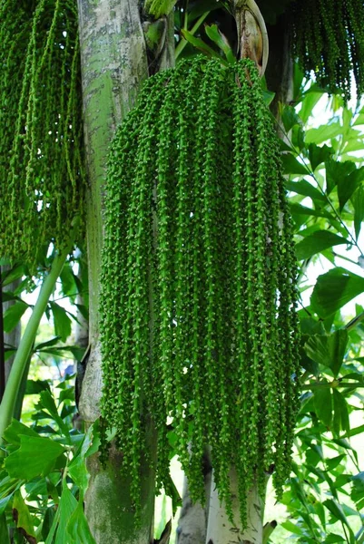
Estimate the camera's range to the green seed pod seen at (201, 281).
A: 0.67 meters
B: 0.97 meters
C: 0.46 meters
D: 1.41 meters
D
Depth estimate for the broad leaf seen at (33, 457), please.
A: 2.95 meters
B: 1.51 meters
B
Estimate how far the green seed pod seen at (201, 281) lies from the green leaf seen at (80, 461) in the physical scene.
A: 0.22 meters
B: 0.32 meters
C: 0.15 meters
D: 0.10 meters
B
Please determine whether the spot at pixel (280, 85) is closer to the camera than the spot at pixel (143, 237).
A: Yes
B: No
B
Estimate the distance from the camera to the green leaf seen at (80, 461).
A: 0.31 meters
B: 3.13 meters
C: 0.66 meters
D: 1.44 meters
D
